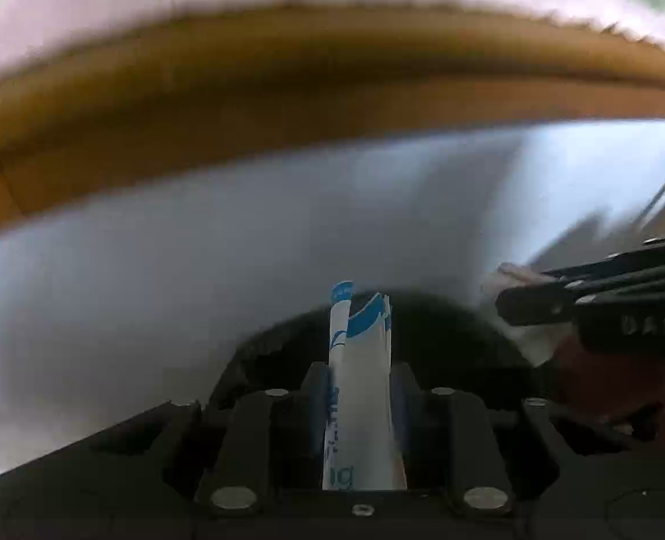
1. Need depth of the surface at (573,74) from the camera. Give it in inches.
7.3 in
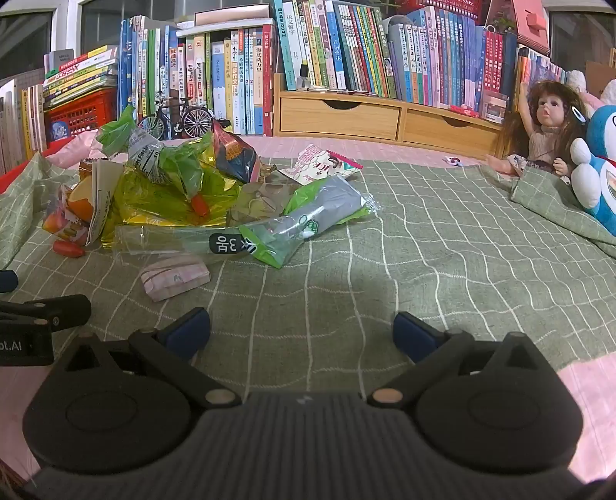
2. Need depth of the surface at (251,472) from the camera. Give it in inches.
1.4 in
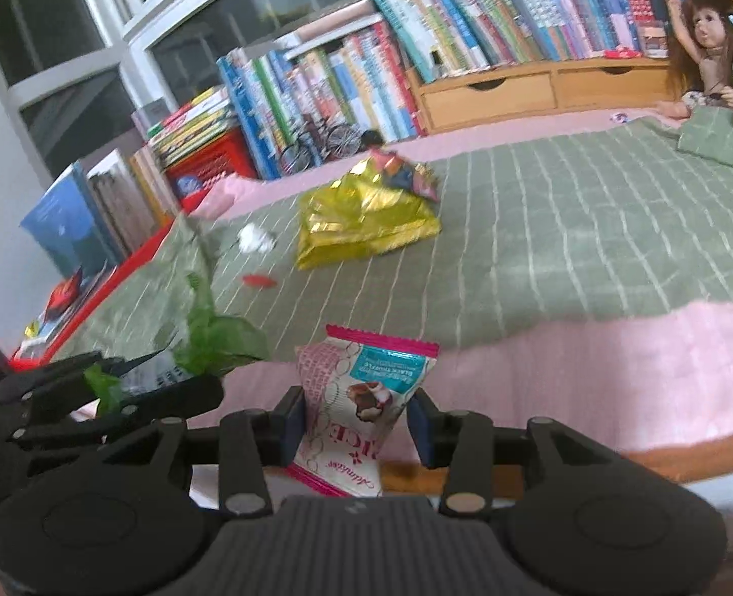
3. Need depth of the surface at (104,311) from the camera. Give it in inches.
17.9 in
